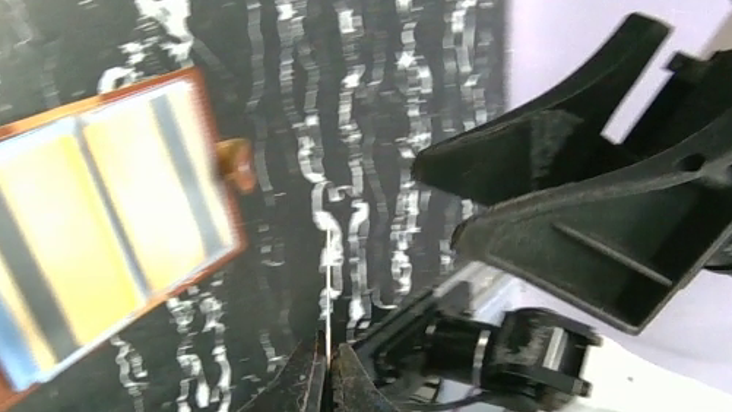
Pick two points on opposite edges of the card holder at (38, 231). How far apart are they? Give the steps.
Actual size ~ 9.8 cm
Edges: (23, 122), (135, 317)
Size in the image = sqrt((135 - 23)**2 + (317 - 122)**2) = 225 px
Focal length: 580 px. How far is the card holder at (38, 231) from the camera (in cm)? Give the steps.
Distance from the camera = focal length * actual size / size in the image = 580 * 9.8 / 225 = 25.3 cm
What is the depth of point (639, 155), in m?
0.246
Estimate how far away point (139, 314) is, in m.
0.280
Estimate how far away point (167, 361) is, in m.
0.308
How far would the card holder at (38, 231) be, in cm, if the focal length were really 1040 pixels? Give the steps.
Distance from the camera = focal length * actual size / size in the image = 1040 * 9.8 / 225 = 45.3 cm
